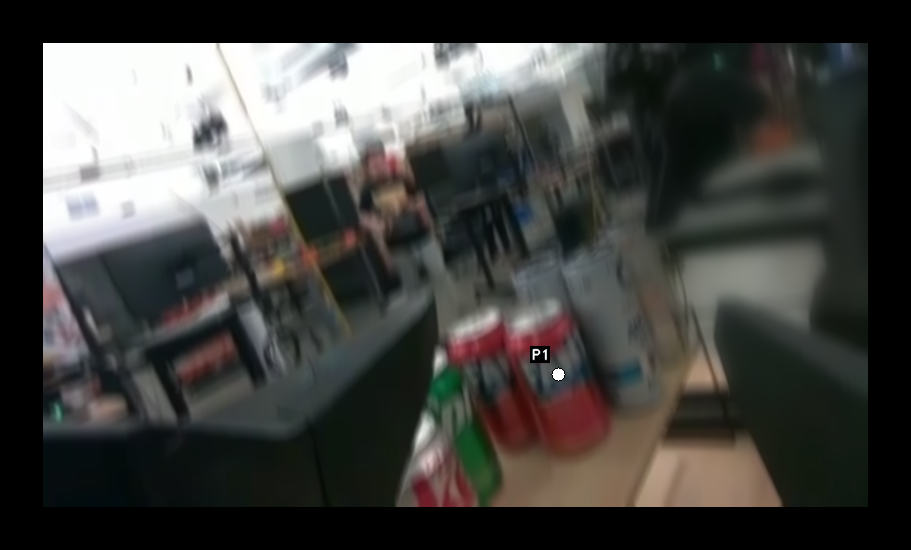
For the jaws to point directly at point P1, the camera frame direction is down.
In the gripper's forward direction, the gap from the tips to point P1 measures 0.26 m.
